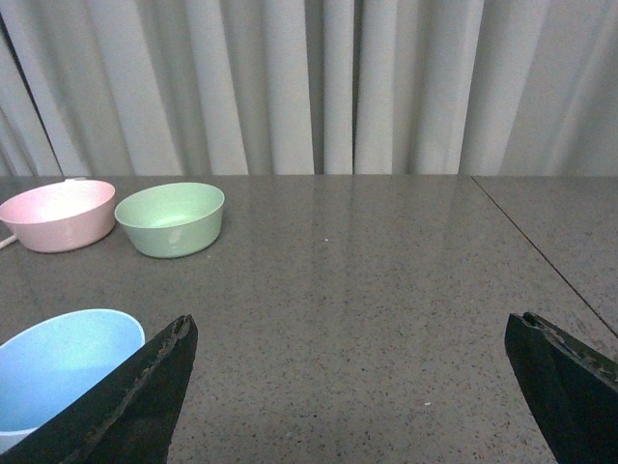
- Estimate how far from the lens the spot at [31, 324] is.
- It's about 32.6 centimetres away.
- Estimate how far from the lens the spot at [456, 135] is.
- It's about 60.5 centimetres away.
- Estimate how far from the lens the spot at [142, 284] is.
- It's about 37.2 centimetres away.
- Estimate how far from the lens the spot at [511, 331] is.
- It's about 9.9 centimetres away.
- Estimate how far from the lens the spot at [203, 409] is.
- It's about 25.4 centimetres away.
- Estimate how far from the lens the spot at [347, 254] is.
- It's about 41.7 centimetres away.
